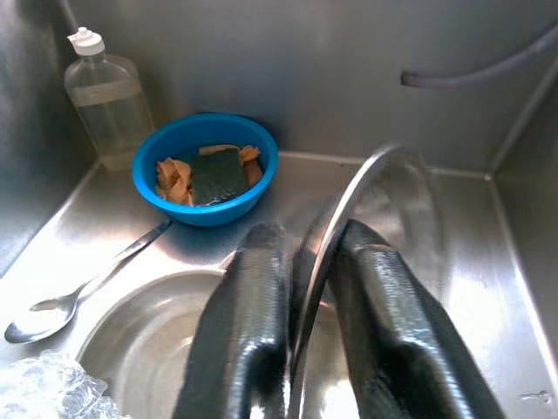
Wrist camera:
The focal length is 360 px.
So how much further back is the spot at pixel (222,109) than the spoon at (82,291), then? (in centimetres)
Just about 10 centimeters.
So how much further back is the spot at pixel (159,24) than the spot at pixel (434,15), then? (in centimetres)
Just about 5 centimeters.
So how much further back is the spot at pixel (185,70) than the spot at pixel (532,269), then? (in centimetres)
Just about 7 centimeters.
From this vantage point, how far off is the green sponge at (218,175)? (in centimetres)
Around 40 centimeters.
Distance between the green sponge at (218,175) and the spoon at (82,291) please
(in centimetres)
I'd say 18 centimeters.
